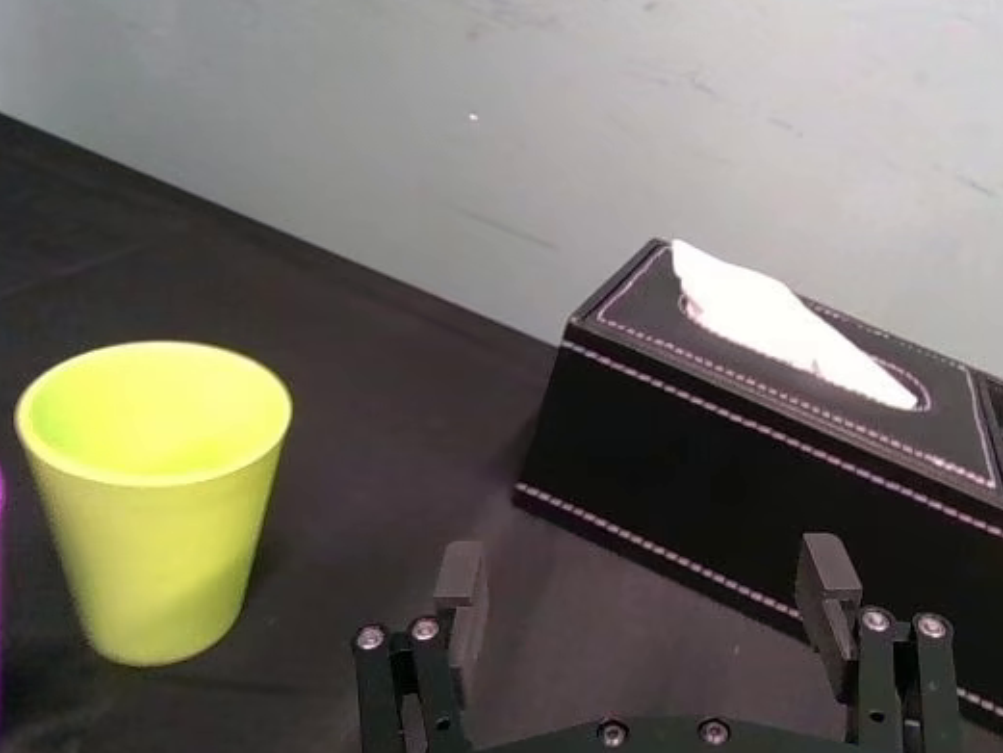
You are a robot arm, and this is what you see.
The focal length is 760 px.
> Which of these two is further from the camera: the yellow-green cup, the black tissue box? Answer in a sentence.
Comparing the yellow-green cup with the black tissue box, the object at greater depth is the black tissue box.
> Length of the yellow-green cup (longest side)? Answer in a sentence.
In real life, the yellow-green cup is about 9.3 cm long.
